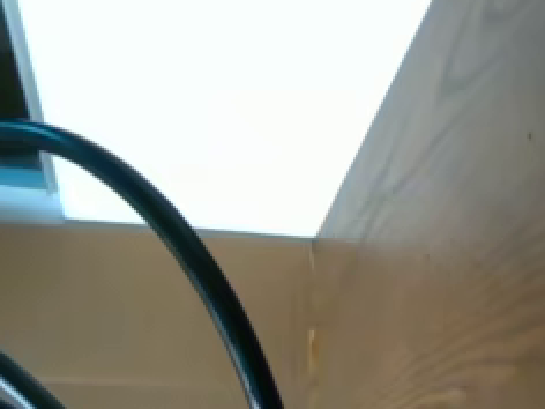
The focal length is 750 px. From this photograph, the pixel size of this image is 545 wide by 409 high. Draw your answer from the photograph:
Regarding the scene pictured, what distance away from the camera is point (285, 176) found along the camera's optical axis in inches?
37.27

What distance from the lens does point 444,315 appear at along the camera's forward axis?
553mm

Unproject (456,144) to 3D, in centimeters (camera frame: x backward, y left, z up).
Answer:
(-56.2, -14.0, 4.5)

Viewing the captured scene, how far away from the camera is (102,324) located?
0.999m

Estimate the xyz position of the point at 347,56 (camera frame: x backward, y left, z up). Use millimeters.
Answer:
(-741, -75, 142)

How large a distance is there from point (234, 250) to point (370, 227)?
328 millimetres

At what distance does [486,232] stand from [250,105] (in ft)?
1.276

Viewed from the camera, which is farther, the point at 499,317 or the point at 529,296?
the point at 499,317

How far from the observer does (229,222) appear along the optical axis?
3.487 feet

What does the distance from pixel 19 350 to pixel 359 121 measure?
51.7cm

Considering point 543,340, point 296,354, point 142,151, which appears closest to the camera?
point 543,340

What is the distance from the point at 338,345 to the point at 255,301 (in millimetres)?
198

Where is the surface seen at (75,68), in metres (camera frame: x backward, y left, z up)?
(-0.790, 0.194, 0.134)

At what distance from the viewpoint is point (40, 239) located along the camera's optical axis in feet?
3.405

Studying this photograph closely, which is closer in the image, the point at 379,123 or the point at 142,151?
the point at 379,123

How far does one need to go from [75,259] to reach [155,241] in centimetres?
10.9

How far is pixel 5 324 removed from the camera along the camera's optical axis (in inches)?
38.76

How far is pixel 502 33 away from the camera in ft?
1.642

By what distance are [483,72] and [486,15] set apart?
42 mm

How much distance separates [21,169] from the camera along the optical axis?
1047 millimetres

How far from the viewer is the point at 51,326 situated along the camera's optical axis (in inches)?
38.99

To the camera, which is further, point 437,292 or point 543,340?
point 437,292

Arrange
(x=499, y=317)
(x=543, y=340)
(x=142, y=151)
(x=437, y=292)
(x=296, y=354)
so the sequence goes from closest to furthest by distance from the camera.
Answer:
1. (x=543, y=340)
2. (x=499, y=317)
3. (x=437, y=292)
4. (x=142, y=151)
5. (x=296, y=354)
